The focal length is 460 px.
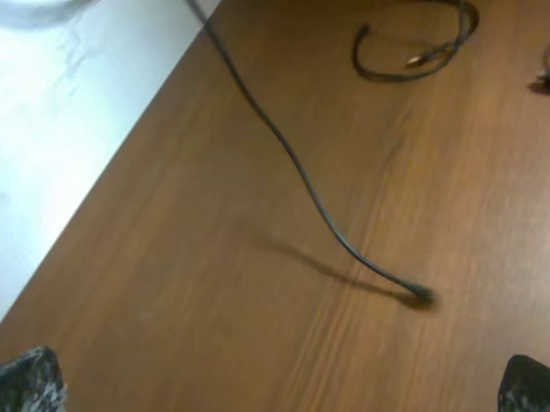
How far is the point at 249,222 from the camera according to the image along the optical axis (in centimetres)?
54.9

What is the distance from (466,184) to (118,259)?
16.62 inches

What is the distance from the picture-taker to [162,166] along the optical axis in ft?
2.154

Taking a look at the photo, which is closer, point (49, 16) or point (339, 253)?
point (339, 253)

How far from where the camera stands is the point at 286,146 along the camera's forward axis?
0.602m

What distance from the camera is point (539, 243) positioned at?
0.427m

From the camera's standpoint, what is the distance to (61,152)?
2.041ft

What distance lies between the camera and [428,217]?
479 mm

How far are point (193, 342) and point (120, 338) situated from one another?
92 millimetres

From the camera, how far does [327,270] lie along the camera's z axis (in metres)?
0.478

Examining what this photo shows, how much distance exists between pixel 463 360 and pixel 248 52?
1.898 ft

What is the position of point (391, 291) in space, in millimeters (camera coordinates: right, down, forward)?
(115, 84, 443)

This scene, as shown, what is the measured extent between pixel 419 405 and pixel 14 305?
1.636 feet

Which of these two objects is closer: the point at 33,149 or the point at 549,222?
the point at 549,222

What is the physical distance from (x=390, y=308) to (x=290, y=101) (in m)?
0.345

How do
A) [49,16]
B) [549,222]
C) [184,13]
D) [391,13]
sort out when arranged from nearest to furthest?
[549,222], [49,16], [391,13], [184,13]

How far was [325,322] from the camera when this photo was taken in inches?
17.52

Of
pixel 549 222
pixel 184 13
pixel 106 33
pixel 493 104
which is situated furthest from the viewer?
pixel 184 13

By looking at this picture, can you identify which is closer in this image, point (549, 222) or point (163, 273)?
point (549, 222)

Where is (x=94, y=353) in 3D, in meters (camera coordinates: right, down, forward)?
(-0.199, 0.163, 0.505)

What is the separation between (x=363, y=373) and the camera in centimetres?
40.6

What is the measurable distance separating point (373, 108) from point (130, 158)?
361 millimetres

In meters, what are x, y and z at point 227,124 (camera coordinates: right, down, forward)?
(-0.069, -0.118, 0.670)
